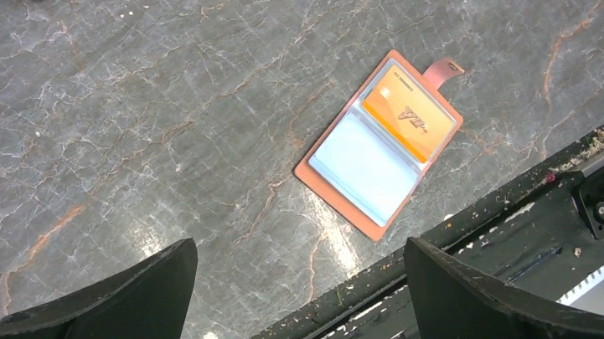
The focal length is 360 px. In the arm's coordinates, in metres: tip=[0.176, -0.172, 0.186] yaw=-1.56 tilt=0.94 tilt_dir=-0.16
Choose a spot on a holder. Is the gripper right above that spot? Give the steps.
Holder: at (371, 159)
Spot straight below the gripper: (254, 230)
Offset right in the picture ≈ 0.106 m
Offset up in the picture ≈ 0.066 m
Picture right, in the arm's axes = (cos(yaw), sin(yaw)) = (cos(-1.56), sin(-1.56)) = (0.011, -1.000)
Picture up, in the arm's axes = (-sin(yaw), cos(yaw)) = (1.000, 0.011)
Move = offset right × picture right + offset up × picture up = 0.106 × (0.011, -1.000) + 0.066 × (1.000, 0.011) = (0.067, -0.105) m
New position = tip + move = (0.176, -0.172) + (0.067, -0.105) = (0.243, -0.277) m
Length of the move = √(0.067² + (-0.105)²) = 0.125 m
Lined up (within 0.02 m)? 0.125 ≥ 0.02, so no
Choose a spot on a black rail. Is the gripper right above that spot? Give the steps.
Black rail: at (479, 251)
Spot straight below the gripper: (254, 230)
Offset right in the picture ≈ 0.235 m
Offset up in the picture ≈ -0.025 m
Picture right, in the arm's axes = (cos(yaw), sin(yaw)) = (cos(-1.56), sin(-1.56)) = (0.011, -1.000)
Picture up, in the arm's axes = (-sin(yaw), cos(yaw)) = (1.000, 0.011)
Move = offset right × picture right + offset up × picture up = 0.235 × (0.011, -1.000) + (-0.025) × (1.000, 0.011) = (-0.022, -0.235) m
New position = tip + move = (0.176, -0.172) + (-0.022, -0.235) = (0.154, -0.407) m
Length of the move = √((-0.022)² + (-0.235)²) = 0.236 m
Lined up (within 0.02 m)? 0.236 ≥ 0.02, so no
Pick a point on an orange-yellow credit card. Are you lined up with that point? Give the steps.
Orange-yellow credit card: at (409, 113)
Spot straight below the gripper: (254, 230)
Offset right in the picture ≈ 0.146 m
Offset up in the picture ≈ 0.112 m
Picture right, in the arm's axes = (cos(yaw), sin(yaw)) = (cos(-1.56), sin(-1.56)) = (0.011, -1.000)
Picture up, in the arm's axes = (-sin(yaw), cos(yaw)) = (1.000, 0.011)
Move = offset right × picture right + offset up × picture up = 0.146 × (0.011, -1.000) + 0.112 × (1.000, 0.011) = (0.114, -0.145) m
New position = tip + move = (0.176, -0.172) + (0.114, -0.145) = (0.290, -0.317) m
Length of the move = √(0.114² + (-0.145)²) = 0.184 m
Lined up (within 0.02 m)? 0.184 ≥ 0.02, so no
